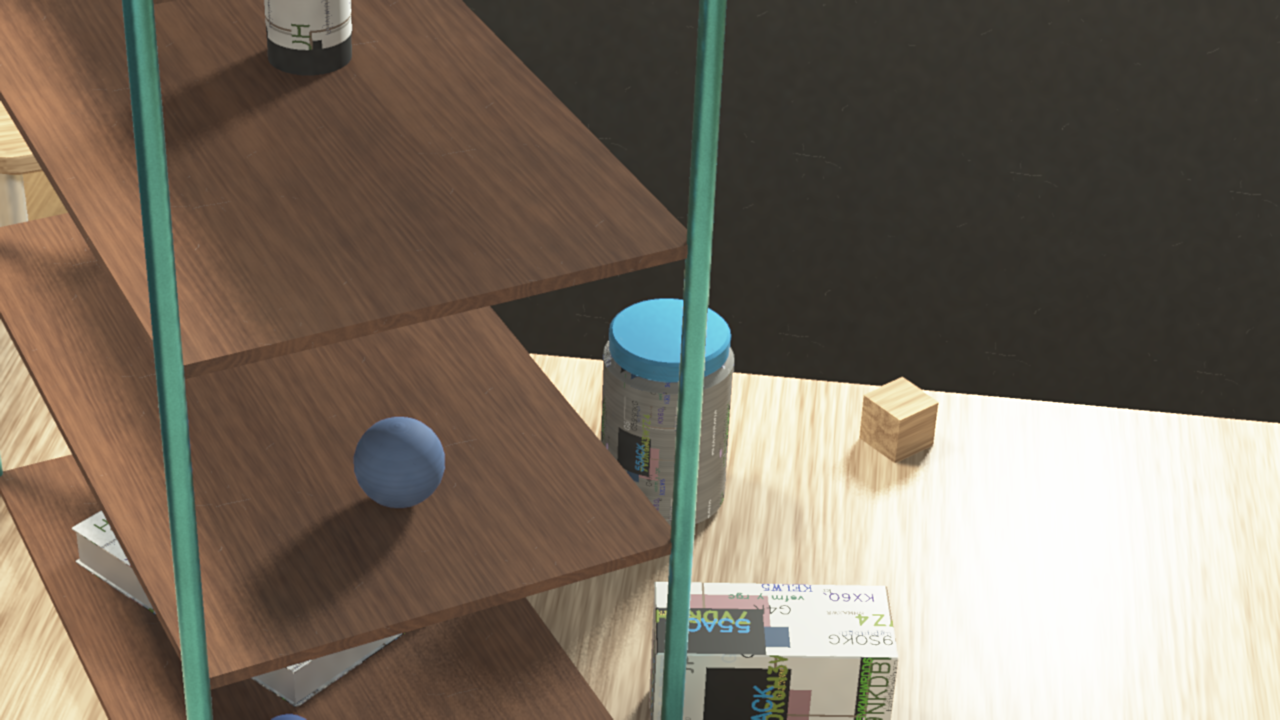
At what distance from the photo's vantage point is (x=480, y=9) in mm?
1968

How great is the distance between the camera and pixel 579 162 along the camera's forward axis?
1.220m

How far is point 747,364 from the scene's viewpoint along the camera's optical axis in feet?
6.986

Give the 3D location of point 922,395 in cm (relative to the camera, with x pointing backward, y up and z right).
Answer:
(-164.1, -2.4, 18.8)

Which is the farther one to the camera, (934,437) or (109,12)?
(934,437)

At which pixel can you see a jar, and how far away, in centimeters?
[654, 401], 150.5 centimeters

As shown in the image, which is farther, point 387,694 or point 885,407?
point 885,407

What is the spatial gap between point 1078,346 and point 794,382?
1.494 feet

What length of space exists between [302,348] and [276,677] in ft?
1.247

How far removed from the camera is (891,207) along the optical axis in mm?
2027

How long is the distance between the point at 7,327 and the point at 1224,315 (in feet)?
3.487

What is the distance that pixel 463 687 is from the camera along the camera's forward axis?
4.685 ft

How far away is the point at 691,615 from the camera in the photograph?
4.505ft

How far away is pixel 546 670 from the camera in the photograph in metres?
1.443

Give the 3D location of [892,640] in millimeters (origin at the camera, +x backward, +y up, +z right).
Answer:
(-1361, -155, 139)

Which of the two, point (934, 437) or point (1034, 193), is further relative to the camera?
point (1034, 193)

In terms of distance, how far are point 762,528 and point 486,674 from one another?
9.00 inches

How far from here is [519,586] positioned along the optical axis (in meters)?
1.226

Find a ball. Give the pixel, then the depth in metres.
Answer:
[399,462], 1.245 metres
